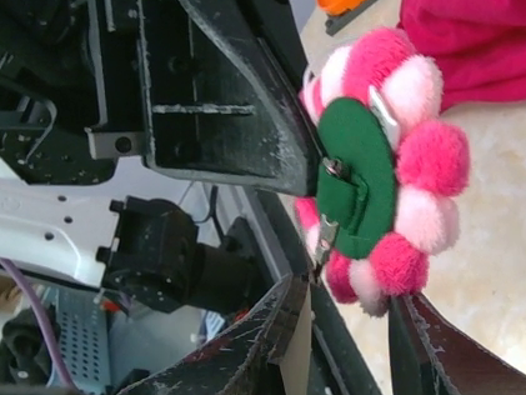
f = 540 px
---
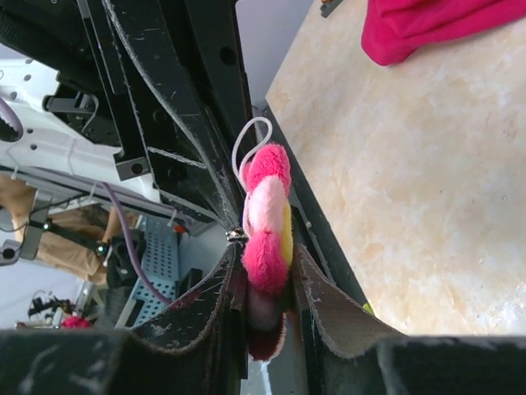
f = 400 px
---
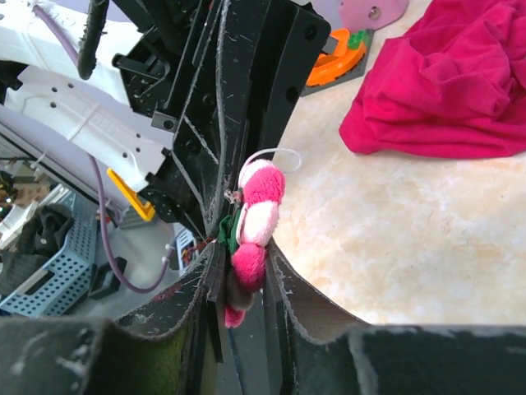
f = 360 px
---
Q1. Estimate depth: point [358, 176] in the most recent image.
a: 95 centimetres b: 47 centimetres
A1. b

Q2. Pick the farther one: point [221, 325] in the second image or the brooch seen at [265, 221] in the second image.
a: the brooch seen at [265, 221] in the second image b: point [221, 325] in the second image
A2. a

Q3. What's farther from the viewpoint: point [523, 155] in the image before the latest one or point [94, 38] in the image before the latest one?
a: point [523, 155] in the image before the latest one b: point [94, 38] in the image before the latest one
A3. a

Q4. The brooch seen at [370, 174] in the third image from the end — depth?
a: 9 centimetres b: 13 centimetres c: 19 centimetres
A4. b

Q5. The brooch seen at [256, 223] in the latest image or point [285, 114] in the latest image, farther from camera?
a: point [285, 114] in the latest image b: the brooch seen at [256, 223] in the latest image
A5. a

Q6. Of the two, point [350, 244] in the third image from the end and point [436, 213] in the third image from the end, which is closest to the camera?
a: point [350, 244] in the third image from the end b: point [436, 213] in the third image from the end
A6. b

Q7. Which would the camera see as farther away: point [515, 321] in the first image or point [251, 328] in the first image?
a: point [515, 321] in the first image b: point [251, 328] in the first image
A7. a

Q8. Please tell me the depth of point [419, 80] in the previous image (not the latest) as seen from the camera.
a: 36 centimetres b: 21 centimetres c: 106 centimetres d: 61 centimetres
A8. a

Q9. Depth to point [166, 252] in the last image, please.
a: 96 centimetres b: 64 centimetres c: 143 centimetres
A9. b

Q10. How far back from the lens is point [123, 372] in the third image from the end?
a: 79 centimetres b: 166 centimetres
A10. a

